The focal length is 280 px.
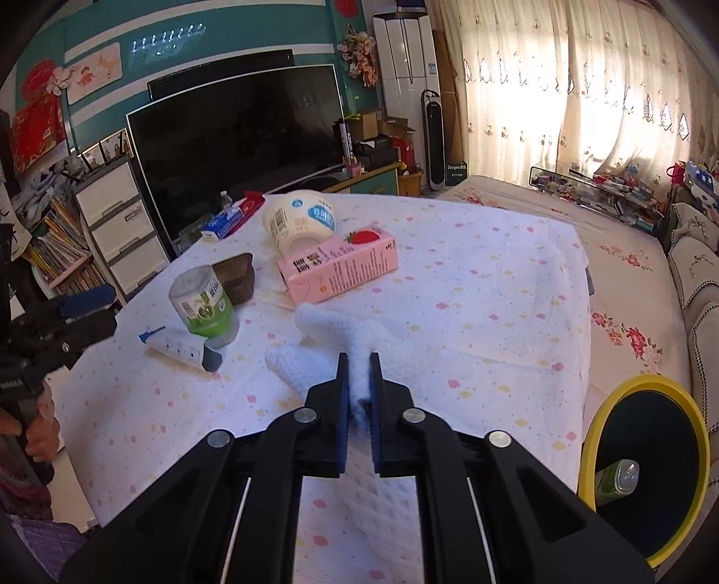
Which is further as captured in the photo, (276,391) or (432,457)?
(276,391)

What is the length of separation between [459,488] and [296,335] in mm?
218

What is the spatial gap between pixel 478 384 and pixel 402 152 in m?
2.330

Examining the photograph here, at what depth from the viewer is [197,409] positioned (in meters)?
0.197

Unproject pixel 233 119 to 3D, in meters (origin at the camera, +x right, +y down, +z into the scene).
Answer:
(-0.750, -1.063, 1.314)

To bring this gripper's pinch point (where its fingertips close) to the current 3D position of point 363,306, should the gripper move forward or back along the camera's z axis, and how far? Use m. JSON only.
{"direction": "forward", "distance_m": 0.140}

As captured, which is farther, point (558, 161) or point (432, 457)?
point (558, 161)

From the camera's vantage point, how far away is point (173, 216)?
4.237 ft

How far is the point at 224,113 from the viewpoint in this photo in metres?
1.256

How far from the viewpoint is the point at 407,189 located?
223.0cm

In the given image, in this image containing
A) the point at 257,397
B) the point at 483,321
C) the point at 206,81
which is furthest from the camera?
the point at 206,81

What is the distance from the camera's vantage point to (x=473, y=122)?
2171mm

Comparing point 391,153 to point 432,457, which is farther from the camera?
point 391,153

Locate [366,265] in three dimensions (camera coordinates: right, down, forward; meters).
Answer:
(0.009, -0.029, 0.282)

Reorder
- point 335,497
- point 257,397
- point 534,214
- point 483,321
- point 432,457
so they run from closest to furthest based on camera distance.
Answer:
point 432,457 < point 335,497 < point 257,397 < point 483,321 < point 534,214

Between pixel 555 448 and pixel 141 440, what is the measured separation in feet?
1.121

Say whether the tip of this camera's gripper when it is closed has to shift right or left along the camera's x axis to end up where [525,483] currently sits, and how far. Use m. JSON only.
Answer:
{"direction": "right", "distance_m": 0.043}

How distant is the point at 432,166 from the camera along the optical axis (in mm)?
2226

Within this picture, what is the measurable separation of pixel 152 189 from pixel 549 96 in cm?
308.3

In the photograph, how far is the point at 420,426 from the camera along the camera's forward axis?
2.88 inches

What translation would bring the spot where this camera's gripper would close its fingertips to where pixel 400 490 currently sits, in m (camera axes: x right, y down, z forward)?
(0.025, 0.084, 0.007)

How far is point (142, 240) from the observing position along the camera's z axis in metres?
1.039

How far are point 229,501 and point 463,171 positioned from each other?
2.914 meters

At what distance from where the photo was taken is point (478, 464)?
2.45 inches

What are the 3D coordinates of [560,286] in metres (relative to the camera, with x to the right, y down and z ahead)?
(0.216, -0.007, 0.236)

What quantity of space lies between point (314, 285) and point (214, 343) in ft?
0.380

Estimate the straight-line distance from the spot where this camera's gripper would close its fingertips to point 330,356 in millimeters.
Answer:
21
